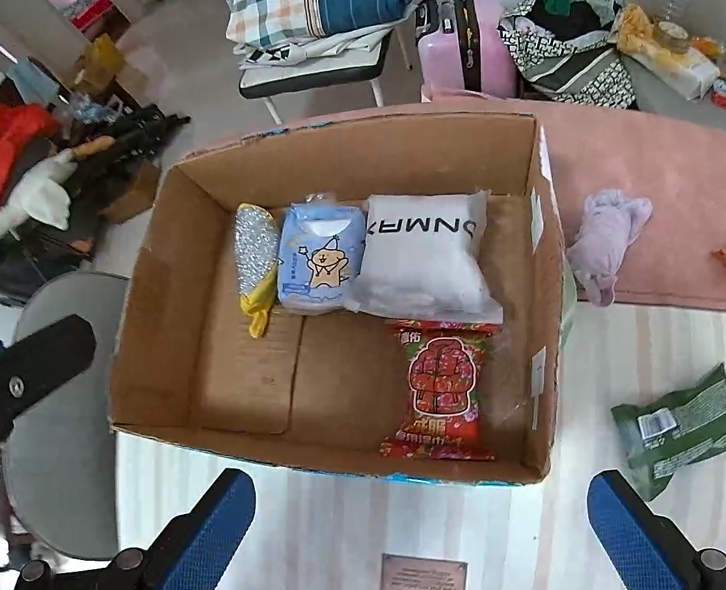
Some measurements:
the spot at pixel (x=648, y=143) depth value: 328 mm
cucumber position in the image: Can't see any cucumber
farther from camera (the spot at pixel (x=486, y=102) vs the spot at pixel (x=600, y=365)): The spot at pixel (x=486, y=102)
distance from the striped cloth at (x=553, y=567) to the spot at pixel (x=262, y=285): 344 mm
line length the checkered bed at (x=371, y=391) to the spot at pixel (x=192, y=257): Not in this picture
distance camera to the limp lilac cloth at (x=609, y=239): 278 mm
